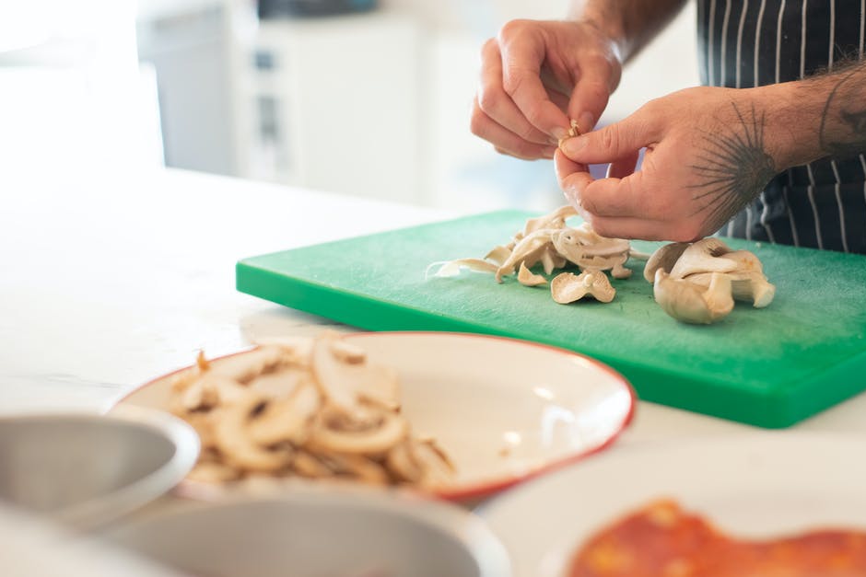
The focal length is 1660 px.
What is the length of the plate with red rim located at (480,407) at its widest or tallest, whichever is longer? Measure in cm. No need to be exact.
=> Approx. 25 centimetres.
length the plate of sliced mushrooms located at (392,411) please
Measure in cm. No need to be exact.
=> Approx. 23 centimetres.
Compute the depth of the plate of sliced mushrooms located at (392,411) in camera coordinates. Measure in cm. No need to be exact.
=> Approx. 73 centimetres.
